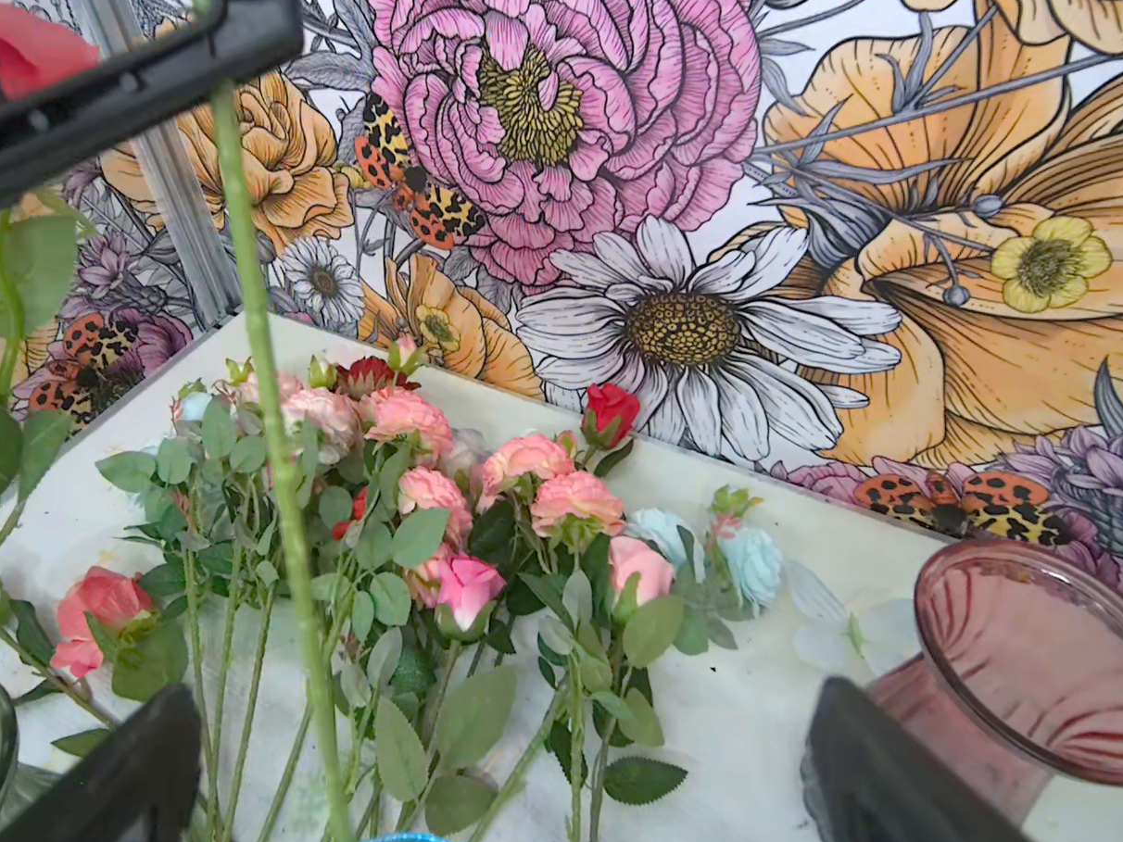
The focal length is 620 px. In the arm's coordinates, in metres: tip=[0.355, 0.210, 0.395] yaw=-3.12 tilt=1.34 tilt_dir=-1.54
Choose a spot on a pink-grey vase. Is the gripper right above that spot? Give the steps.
Pink-grey vase: at (1065, 710)
Where the gripper would land: below the image
Error right in the image ≈ 0.226 m
Error up in the image ≈ 0.070 m
Image right, in the arm's axes = (cos(yaw), sin(yaw)) = (cos(-3.12), sin(-3.12)) = (-1.000, -0.022)
Image up, in the arm's axes = (-sin(yaw), cos(yaw)) = (0.022, -1.000)
Move = error right × image right + error up × image up = 0.226 × (-1.000, -0.022) + 0.070 × (0.022, -1.000) = (-0.224, -0.075) m
New position = tip + move = (0.355, 0.210) + (-0.224, -0.075) = (0.131, 0.135) m
Distance to move = √((-0.224)² + (-0.075)²) = 0.236 m
Lined up (within 0.02 m)? 0.236 ≥ 0.02, so no
